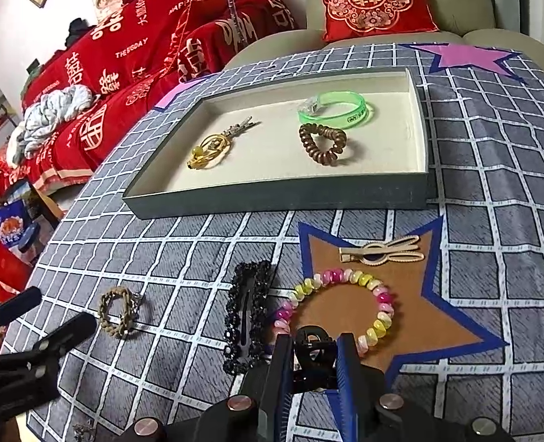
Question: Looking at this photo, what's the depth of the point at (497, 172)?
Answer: 20.6cm.

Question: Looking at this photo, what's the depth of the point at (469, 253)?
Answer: 17.1cm.

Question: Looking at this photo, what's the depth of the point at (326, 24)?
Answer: 97.6cm.

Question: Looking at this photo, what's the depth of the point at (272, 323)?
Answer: 18.7cm.

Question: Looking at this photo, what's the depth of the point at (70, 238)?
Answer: 37.2cm.

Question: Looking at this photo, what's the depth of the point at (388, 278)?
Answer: 18.1cm.

